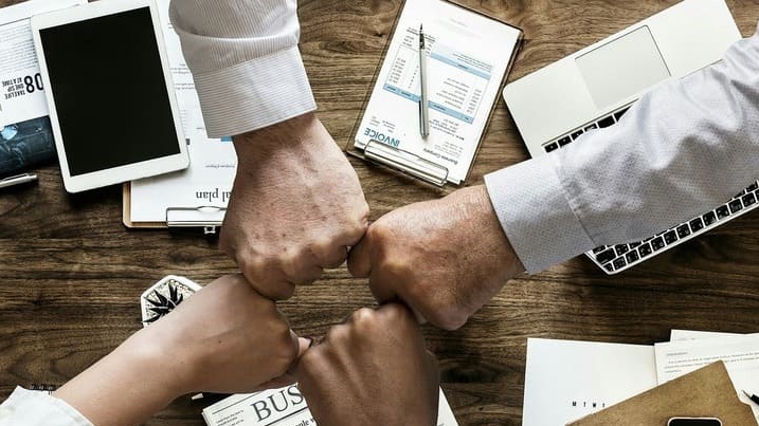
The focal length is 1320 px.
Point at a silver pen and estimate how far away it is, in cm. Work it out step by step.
Pixel: (423, 88)
Edges: (421, 23), (425, 137)
Size in pixels = sqrt((425 - 421)^2 + (137 - 23)^2) = 114 px
Real size: about 13.1 cm
Distance from the camera = focal length * real size / size in pixels = 1320 * 13.1 / 114 = 151.7 cm
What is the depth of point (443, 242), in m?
1.357
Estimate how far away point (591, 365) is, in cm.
149.9
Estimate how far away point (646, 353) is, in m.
1.495
